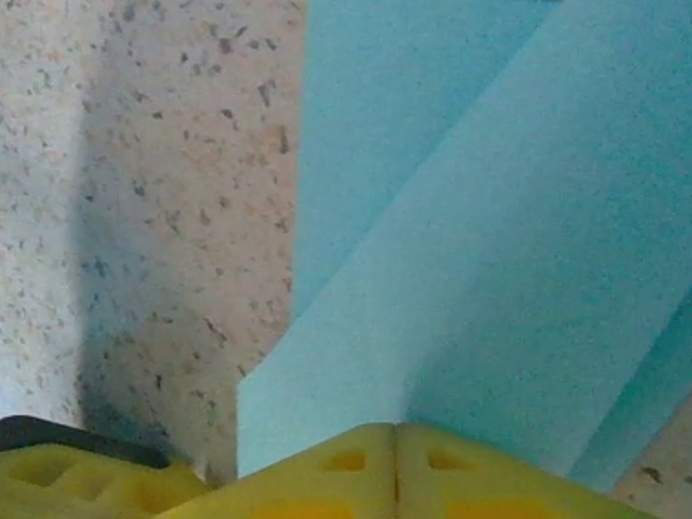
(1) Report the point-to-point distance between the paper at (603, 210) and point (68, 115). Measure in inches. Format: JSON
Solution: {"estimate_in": 5.0}
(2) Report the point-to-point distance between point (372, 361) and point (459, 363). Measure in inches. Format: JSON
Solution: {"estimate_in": 0.6}
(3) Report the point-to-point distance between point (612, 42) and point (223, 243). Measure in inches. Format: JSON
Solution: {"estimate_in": 3.2}
